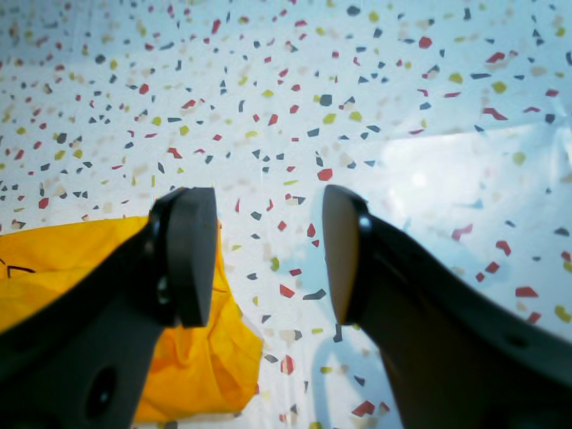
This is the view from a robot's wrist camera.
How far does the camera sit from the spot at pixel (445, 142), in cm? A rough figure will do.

32 centimeters

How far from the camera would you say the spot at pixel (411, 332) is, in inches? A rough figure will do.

3 inches

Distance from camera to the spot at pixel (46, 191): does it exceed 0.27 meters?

yes

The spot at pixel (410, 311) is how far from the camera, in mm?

72 millimeters

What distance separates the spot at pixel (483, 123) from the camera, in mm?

324 millimeters

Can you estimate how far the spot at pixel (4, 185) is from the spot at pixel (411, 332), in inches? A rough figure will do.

18 inches

